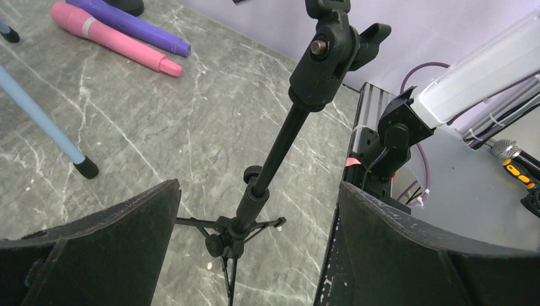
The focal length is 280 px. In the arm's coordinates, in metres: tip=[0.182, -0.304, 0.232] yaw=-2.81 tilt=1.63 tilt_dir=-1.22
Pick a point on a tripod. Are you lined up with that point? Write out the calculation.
Tripod: at (342, 50)
Going straight down, the gripper lands at: (208, 297)
Error right in the picture ≈ 0.016 m
Error up in the picture ≈ 0.021 m
Picture right, in the arm's axes = (cos(yaw), sin(yaw)) = (cos(-2.81), sin(-2.81)) = (-0.946, -0.326)
Picture up, in the arm's axes = (-sin(yaw), cos(yaw)) = (0.326, -0.946)
Move = error right × picture right + error up × picture up = 0.016 × (-0.946, -0.326) + 0.021 × (0.326, -0.946) = (-0.008, -0.025) m
Target = tip + move = (0.182, -0.304) + (-0.008, -0.025) = (0.174, -0.329) m
Length of the move = √((-0.008)² + (-0.025)²) = 0.026 m
Lined up (within 0.02 m)? 0.026 ≥ 0.02, so no
